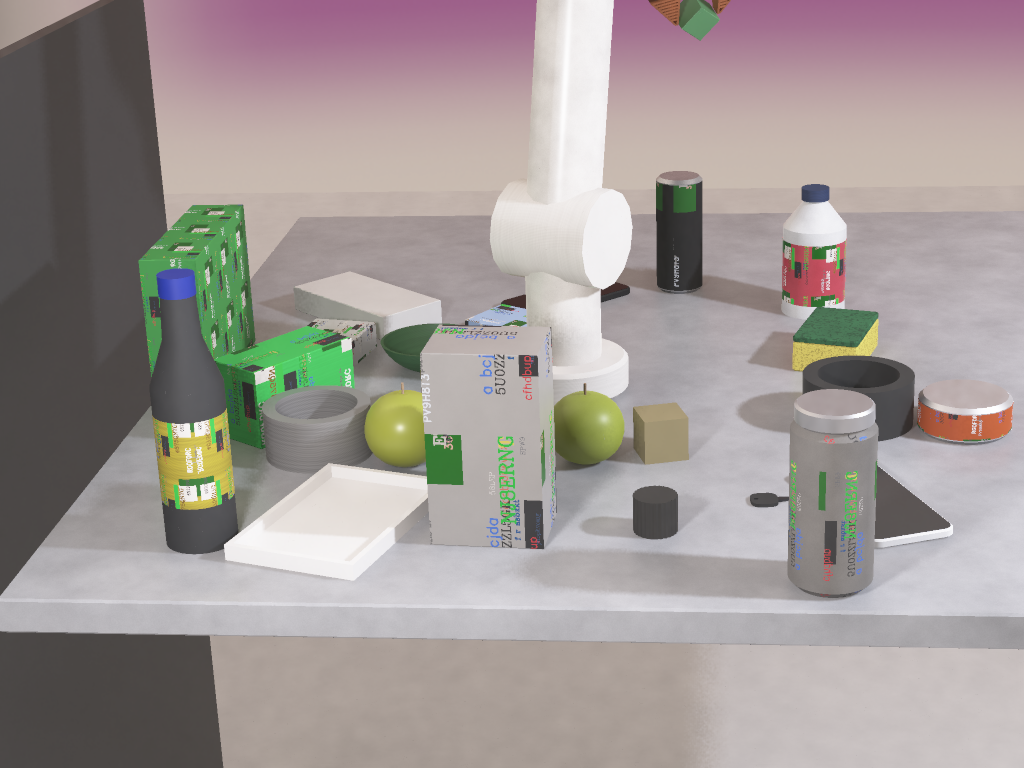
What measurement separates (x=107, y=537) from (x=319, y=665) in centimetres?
173.0

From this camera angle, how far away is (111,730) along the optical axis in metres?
2.31

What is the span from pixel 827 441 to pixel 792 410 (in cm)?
41.8

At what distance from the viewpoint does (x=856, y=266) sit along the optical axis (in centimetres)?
220.2

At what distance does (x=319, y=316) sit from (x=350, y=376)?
1.011 feet

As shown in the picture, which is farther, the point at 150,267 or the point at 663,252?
the point at 663,252

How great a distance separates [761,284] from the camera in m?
2.15

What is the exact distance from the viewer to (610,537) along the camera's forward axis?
151.5cm

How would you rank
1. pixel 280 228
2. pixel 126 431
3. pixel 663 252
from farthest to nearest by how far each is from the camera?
pixel 280 228 > pixel 126 431 > pixel 663 252

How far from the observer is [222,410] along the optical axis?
4.895ft

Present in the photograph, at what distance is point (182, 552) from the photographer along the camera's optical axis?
1516mm

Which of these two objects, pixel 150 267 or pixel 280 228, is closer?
pixel 150 267

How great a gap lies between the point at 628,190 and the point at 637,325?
14.153 feet

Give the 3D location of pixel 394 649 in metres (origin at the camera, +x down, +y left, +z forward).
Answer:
(0.473, 0.209, 3.286)

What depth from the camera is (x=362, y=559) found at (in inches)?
57.76

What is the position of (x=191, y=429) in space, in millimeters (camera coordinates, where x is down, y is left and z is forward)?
(36, 256, 1476)

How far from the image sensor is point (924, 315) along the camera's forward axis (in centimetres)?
202.1
